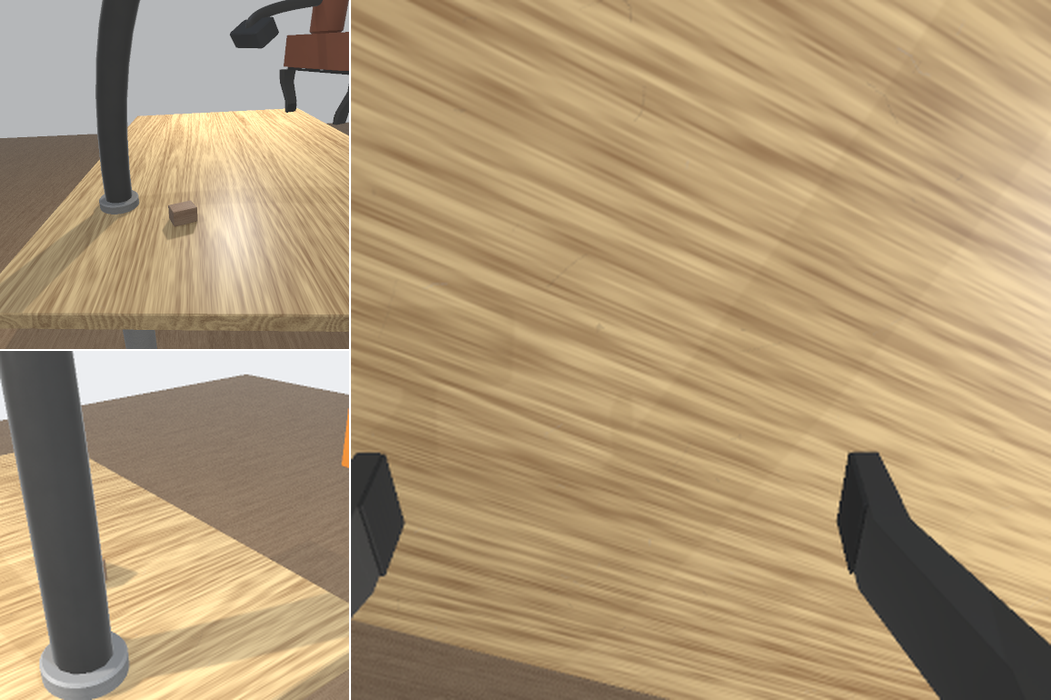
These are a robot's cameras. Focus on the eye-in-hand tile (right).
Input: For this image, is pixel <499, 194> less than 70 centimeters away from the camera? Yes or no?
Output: Yes.
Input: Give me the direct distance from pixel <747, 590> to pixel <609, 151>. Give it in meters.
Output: About 0.303 meters.
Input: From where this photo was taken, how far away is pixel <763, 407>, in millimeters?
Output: About 414 millimeters.
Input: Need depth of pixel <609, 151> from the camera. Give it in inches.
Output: About 12.9 inches.
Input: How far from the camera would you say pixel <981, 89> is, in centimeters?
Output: About 32.6 centimeters.
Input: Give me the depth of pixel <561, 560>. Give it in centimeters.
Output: About 47.1 centimeters.
